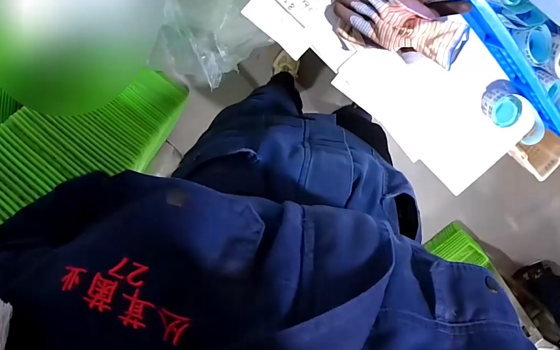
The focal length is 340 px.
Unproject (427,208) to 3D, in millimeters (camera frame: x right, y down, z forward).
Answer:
(702, 170, 1532)

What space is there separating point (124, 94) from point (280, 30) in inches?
27.30

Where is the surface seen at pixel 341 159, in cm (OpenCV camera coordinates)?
(7.5, -1.9, 41.4)

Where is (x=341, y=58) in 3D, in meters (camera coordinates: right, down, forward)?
(0.083, -0.166, 0.462)

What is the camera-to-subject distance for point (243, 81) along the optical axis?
49.13 inches

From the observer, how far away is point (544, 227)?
1.552 m

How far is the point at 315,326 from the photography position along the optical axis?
148mm

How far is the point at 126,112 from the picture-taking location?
2.946 ft

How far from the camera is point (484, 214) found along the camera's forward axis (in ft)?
5.061

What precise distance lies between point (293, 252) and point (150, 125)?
86.3 cm

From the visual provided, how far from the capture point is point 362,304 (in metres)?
0.158

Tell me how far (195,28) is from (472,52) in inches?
26.81

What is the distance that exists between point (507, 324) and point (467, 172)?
0.429 metres

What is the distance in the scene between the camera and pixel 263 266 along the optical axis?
0.605 feet

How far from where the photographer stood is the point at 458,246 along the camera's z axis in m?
1.486

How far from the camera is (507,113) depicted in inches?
18.08

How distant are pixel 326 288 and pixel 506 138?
0.525 meters
